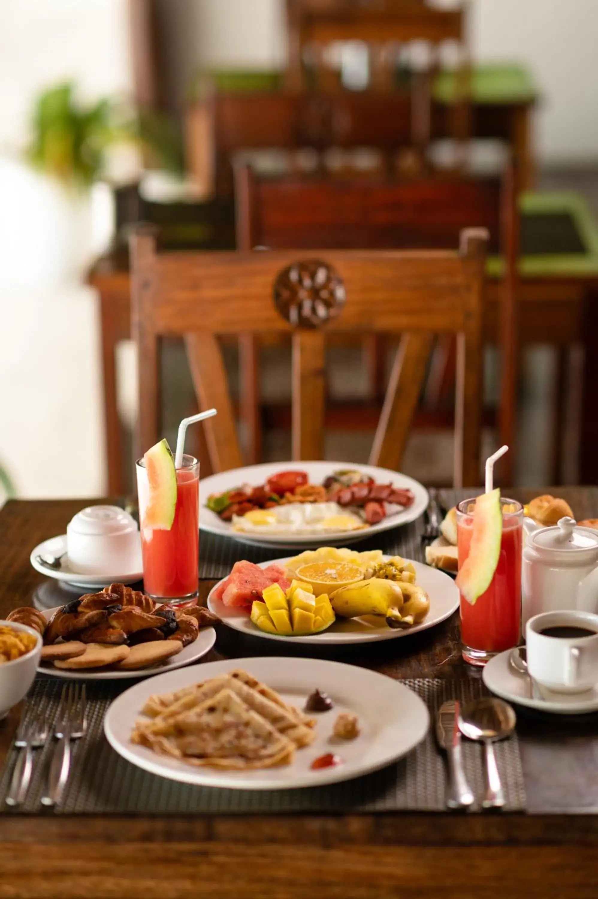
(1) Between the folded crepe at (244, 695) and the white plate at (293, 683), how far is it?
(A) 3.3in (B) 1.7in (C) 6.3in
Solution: (A) 3.3in
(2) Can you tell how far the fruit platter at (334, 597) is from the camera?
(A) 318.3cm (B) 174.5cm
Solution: (B) 174.5cm
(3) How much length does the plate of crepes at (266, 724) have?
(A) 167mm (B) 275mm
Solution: (B) 275mm
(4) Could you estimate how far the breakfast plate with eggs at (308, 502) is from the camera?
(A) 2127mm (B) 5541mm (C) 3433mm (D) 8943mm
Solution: (A) 2127mm
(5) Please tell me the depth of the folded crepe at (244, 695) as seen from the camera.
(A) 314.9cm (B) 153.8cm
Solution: (B) 153.8cm
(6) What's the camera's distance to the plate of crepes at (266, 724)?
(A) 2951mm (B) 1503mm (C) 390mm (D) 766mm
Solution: (B) 1503mm
